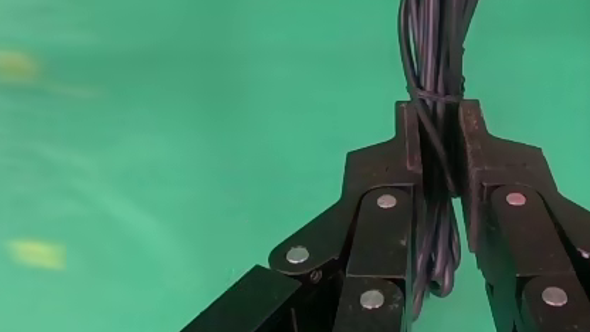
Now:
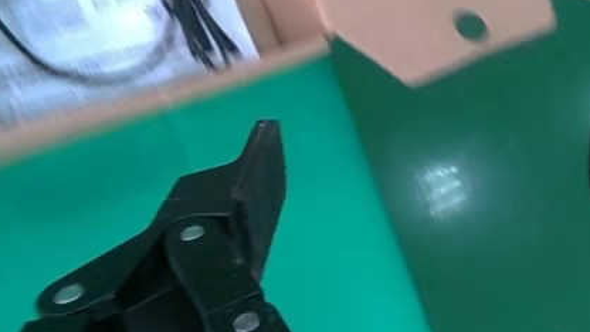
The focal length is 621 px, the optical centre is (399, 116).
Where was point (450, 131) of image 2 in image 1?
out of view
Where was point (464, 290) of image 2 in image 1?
out of view
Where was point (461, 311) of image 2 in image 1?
out of view
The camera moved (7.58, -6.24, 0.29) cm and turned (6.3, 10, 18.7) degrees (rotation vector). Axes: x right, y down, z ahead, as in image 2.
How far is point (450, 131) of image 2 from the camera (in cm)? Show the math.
Match in image 1: out of view, so can't triangulate
Estimated depth ≈ 43.9 cm
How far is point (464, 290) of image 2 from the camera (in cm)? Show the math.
Match in image 1: out of view, so can't triangulate
Estimated depth ≈ 42.0 cm
